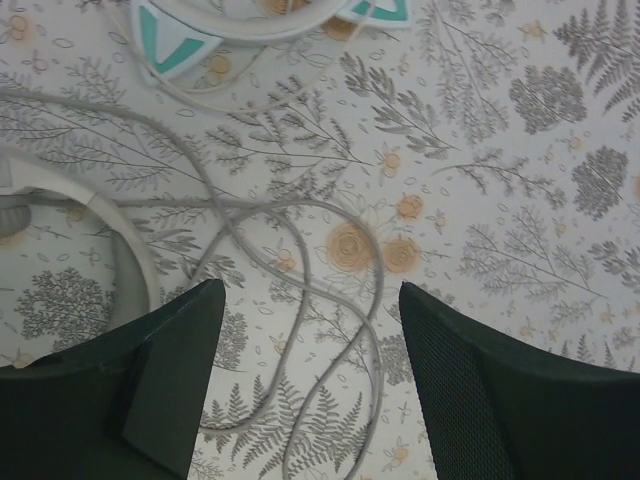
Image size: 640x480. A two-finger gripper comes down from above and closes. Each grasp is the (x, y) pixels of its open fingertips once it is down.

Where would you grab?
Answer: [[339, 232], [359, 203]]

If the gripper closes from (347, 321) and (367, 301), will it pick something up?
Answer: Yes

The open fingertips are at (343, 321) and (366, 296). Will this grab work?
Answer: Yes

